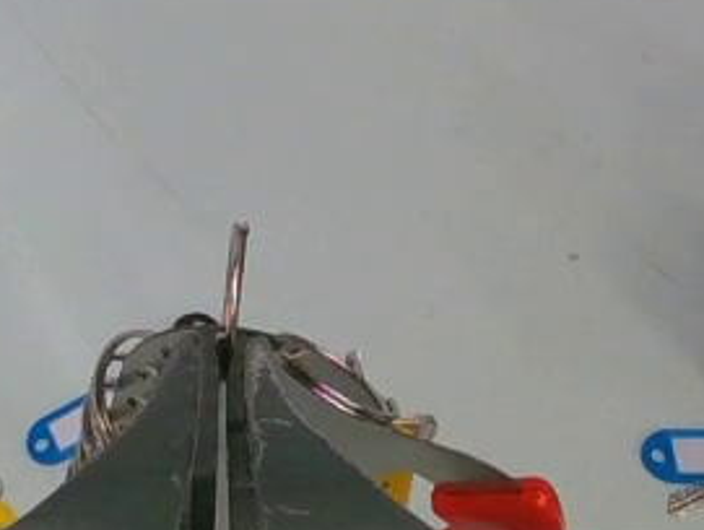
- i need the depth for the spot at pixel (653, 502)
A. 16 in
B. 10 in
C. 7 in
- A.
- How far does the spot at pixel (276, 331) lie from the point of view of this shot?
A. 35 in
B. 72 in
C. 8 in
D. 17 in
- D.
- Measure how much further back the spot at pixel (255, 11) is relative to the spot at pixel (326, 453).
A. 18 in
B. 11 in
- A.
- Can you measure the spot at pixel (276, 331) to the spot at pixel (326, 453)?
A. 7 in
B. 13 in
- B.
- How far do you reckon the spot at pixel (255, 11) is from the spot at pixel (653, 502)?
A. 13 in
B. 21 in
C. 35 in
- A.
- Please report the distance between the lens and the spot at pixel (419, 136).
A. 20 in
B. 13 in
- A.
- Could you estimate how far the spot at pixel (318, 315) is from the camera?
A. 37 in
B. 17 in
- B.
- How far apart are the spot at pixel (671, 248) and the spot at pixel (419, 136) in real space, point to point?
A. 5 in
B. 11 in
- A.
